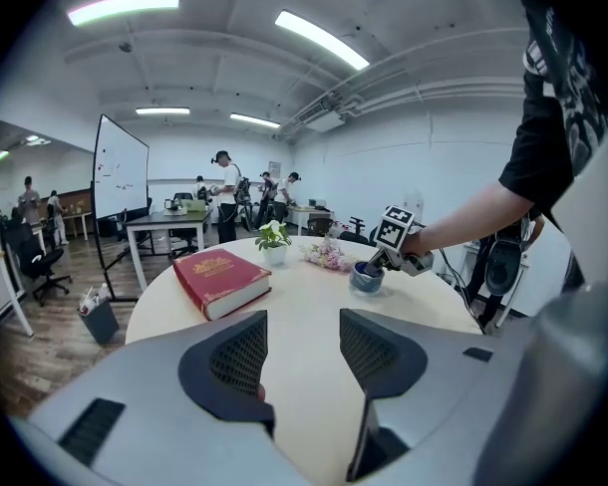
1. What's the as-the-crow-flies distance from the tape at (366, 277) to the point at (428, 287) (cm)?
26.3
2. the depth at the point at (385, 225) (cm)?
31.5
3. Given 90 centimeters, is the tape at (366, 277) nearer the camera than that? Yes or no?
Yes
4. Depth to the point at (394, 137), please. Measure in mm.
2285
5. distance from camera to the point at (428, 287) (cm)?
41.4
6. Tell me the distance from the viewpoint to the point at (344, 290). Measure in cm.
40.5
